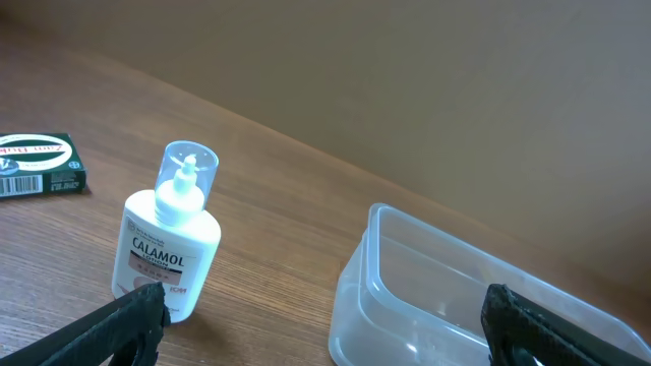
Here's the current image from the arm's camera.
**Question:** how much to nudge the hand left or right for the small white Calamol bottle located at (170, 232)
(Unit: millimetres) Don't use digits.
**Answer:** left by ninety-one millimetres

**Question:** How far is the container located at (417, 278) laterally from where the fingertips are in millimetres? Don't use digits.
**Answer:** right by one hundred one millimetres

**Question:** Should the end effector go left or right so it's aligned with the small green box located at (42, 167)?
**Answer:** left

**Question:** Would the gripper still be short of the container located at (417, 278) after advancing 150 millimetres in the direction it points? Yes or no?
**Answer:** yes

